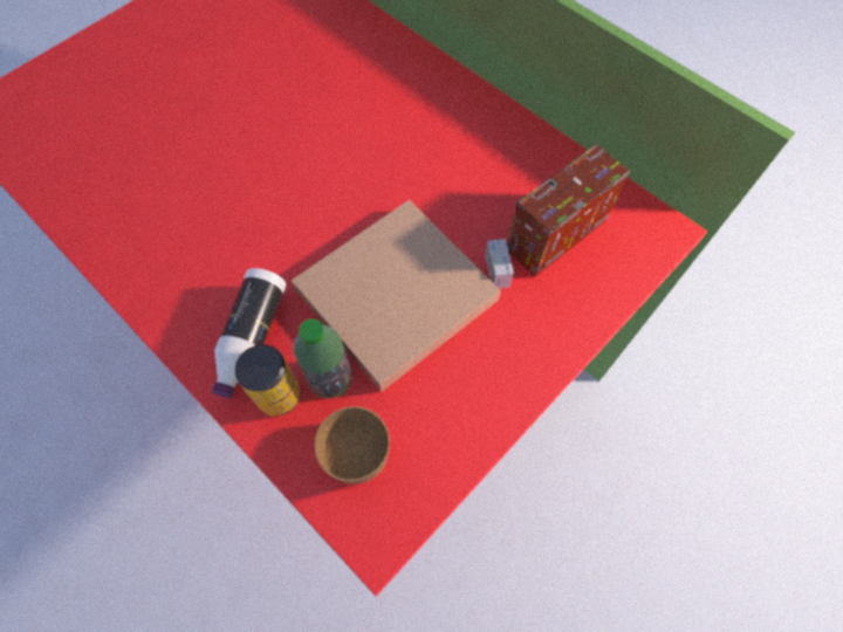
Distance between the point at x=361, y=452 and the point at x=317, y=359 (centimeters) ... 16.6
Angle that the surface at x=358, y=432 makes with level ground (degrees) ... 0
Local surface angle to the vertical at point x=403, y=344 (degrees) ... 90
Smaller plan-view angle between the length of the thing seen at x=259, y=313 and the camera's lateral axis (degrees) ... 77
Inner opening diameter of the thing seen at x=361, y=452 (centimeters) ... 9.7
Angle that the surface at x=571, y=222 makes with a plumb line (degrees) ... 1
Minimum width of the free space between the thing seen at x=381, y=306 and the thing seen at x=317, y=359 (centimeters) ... 1.3
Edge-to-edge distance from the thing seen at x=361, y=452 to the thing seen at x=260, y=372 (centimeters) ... 6.1
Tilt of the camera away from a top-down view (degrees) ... 25
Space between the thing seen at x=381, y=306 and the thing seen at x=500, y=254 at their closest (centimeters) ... 0.6
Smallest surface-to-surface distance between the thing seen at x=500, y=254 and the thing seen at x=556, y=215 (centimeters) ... 1.1
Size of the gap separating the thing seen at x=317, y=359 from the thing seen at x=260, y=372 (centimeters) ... 1.4
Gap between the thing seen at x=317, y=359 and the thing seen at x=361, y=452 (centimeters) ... 3.6
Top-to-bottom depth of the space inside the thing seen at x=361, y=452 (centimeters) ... 4.4
